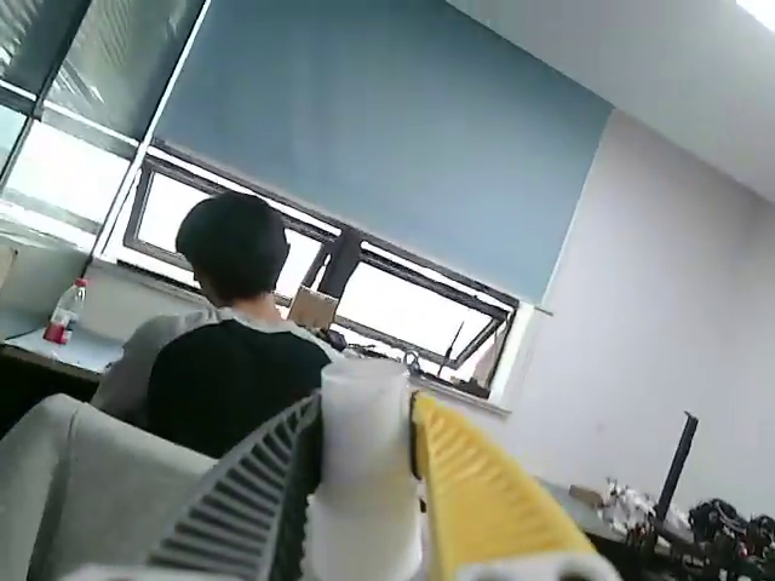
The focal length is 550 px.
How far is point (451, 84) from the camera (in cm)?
200.2
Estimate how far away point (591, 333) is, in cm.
225.8
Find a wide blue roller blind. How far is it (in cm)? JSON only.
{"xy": [388, 134], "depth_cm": 193.8}
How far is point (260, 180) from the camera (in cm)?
181.3
